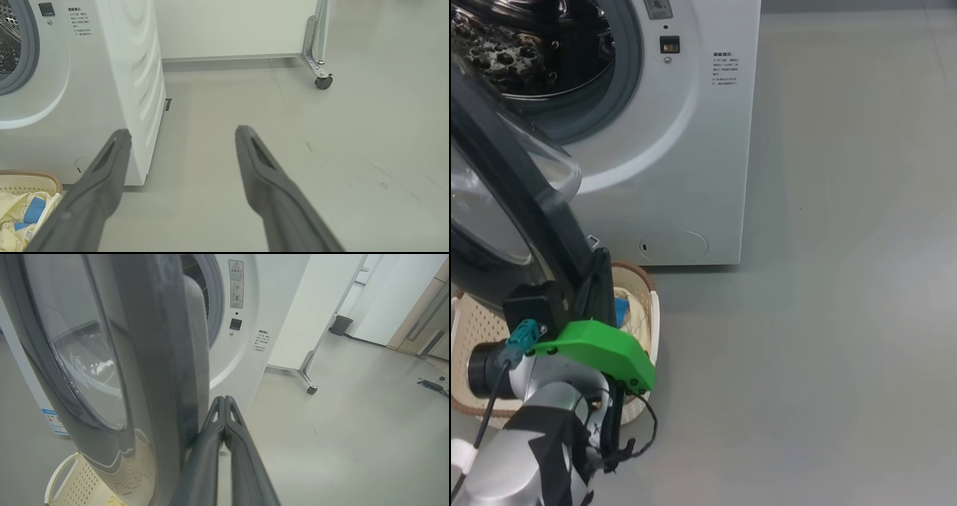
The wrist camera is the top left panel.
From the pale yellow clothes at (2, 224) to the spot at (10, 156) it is 18.7cm.
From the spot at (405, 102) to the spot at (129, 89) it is 94.7cm.
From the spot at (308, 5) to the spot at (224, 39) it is 34.6cm.
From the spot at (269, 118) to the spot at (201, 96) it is 27.6cm.
